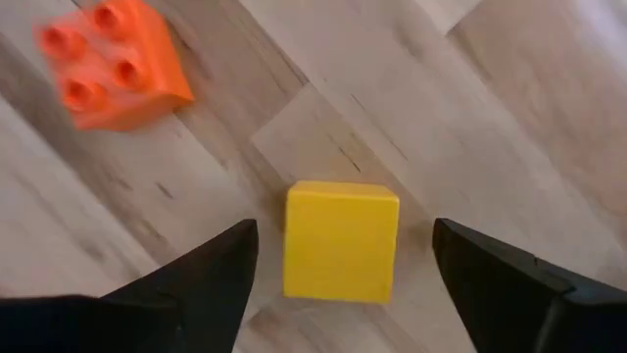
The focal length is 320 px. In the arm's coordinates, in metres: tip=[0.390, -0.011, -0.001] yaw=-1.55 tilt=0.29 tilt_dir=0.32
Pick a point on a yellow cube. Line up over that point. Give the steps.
Yellow cube: at (342, 240)
Where the gripper would land: (350, 230)
Gap right in the picture ≈ -0.003 m
Gap up in the picture ≈ 0.003 m
Picture right, in the arm's axes = (cos(yaw), sin(yaw)) = (cos(-1.55), sin(-1.55)) = (0.021, -1.000)
Picture up, in the arm's axes = (-sin(yaw), cos(yaw)) = (1.000, 0.021)
Move = gap right × picture right + gap up × picture up = -0.003 × (0.021, -1.000) + 0.003 × (1.000, 0.021) = (0.003, 0.003) m
Target = tip + move = (0.390, -0.011) + (0.003, 0.003) = (0.393, -0.008) m
Length of the move = √(0.003² + 0.003²) = 0.004 m
Already lined up (within 0.02 m)? 0.004 < 0.02, so yes
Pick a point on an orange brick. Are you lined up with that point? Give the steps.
Orange brick: at (113, 63)
Where the gripper would land: (350, 230)
Gap right in the picture ≈ -0.070 m
Gap up in the picture ≈ 0.052 m
Picture right, in the arm's axes = (cos(yaw), sin(yaw)) = (cos(-1.55), sin(-1.55)) = (0.021, -1.000)
Picture up, in the arm's axes = (-sin(yaw), cos(yaw)) = (1.000, 0.021)
Move = gap right × picture right + gap up × picture up = -0.070 × (0.021, -1.000) + 0.052 × (1.000, 0.021) = (0.051, 0.071) m
Target = tip + move = (0.390, -0.011) + (0.051, 0.071) = (0.441, 0.060) m
Length of the move = √(0.051² + 0.071²) = 0.087 m
Lined up (within 0.02 m)? 0.087 ≥ 0.02, so no
